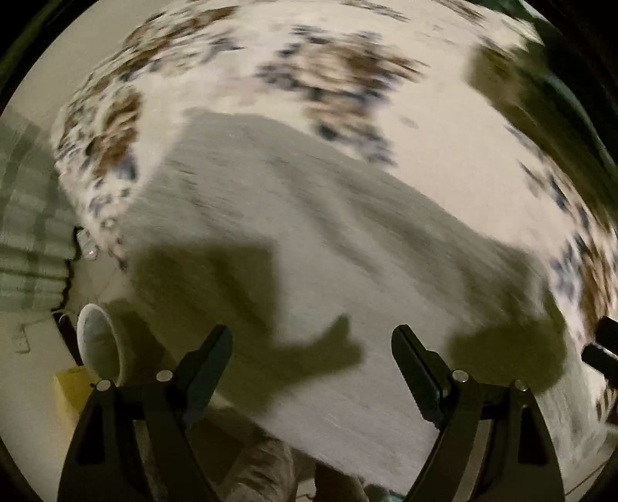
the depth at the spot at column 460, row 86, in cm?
20.0 cm.
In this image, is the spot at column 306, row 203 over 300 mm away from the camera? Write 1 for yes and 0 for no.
0
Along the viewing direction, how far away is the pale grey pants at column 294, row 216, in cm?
19.6 cm.
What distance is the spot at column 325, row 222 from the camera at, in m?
0.191 m.
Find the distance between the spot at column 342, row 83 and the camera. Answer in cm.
21.5 cm.
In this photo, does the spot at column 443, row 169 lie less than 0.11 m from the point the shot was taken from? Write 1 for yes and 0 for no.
0
